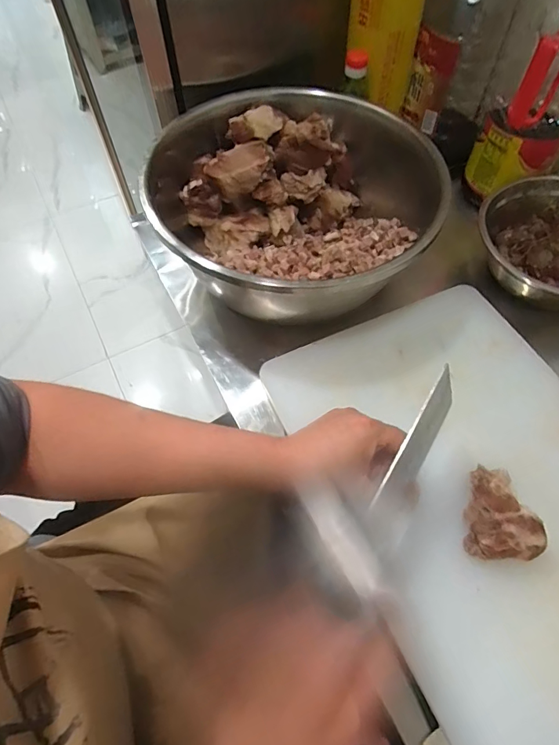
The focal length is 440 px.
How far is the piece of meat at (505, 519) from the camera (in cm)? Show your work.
Opposite edges: (500, 469), (500, 560)
Actual span ≈ 8.2 cm
Span in pixels = 560 − 469 = 91 px
Distance = focal length × actual span ÷ span in pixels = 440 × 8.2 ÷ 91 = 39.6 cm
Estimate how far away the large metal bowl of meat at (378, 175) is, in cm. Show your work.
Opposite edges: (140, 201), (451, 201)
Actual span ≈ 39.9 cm
Span in pixels = 451 − 140 = 311 px
Distance = focal length × actual span ÷ span in pixels = 440 × 39.9 ÷ 311 = 56.5 cm
